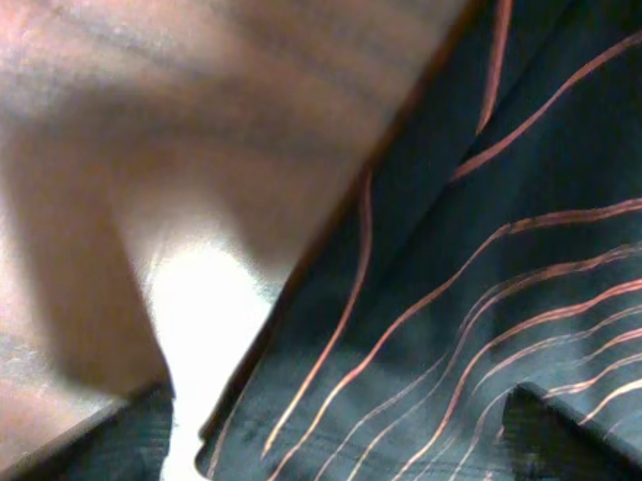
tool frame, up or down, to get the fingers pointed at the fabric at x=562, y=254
up
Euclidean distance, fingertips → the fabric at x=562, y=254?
approx 2.2 in
